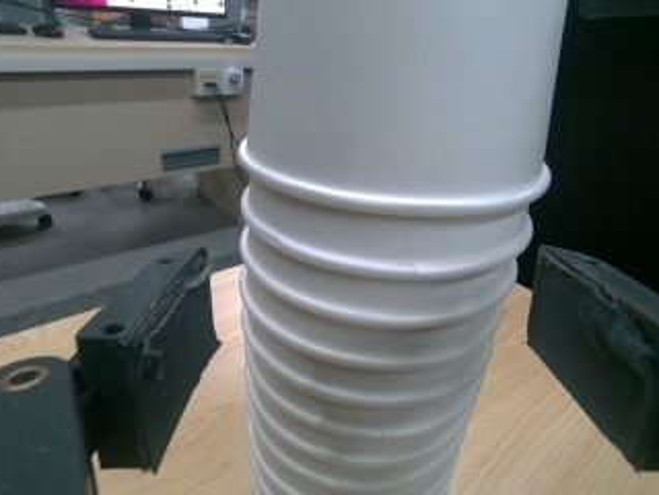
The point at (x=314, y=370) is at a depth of 125 mm.
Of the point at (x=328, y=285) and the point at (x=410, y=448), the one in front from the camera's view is the point at (x=328, y=285).
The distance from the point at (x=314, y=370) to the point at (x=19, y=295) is 1601 mm.
